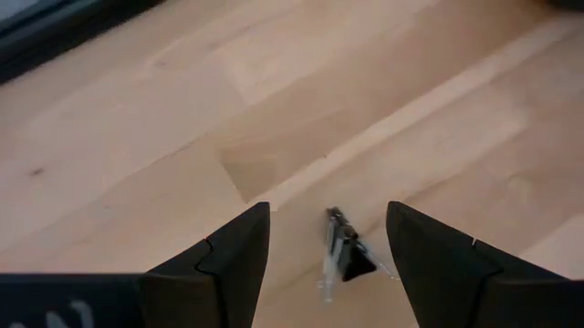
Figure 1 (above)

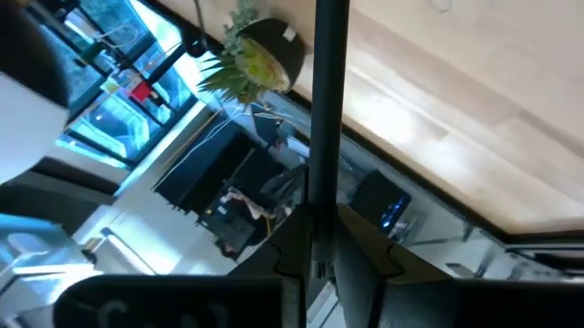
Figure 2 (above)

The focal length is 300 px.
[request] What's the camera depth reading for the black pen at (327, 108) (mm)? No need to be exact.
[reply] Roughly 87 millimetres
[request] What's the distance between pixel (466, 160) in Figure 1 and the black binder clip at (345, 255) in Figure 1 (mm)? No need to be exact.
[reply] Roughly 85 millimetres
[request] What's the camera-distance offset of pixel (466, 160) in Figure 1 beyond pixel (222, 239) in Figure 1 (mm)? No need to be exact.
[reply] Roughly 88 millimetres
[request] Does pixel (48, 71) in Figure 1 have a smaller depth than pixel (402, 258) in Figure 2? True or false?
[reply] False
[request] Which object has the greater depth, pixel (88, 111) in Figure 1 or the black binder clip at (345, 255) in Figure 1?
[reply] Pixel (88, 111) in Figure 1
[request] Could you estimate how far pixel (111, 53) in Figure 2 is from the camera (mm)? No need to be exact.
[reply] Roughly 2007 millimetres
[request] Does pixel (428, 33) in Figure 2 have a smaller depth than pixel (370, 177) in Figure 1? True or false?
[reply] False
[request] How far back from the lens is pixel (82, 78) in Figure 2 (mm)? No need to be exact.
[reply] Roughly 3172 millimetres
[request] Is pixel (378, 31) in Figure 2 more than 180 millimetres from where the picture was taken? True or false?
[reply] True
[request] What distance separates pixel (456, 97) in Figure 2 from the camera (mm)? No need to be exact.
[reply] Roughly 305 millimetres
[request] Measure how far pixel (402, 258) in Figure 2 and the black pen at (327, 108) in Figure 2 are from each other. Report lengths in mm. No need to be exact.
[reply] Roughly 45 millimetres
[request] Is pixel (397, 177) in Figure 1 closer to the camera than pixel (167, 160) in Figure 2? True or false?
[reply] True
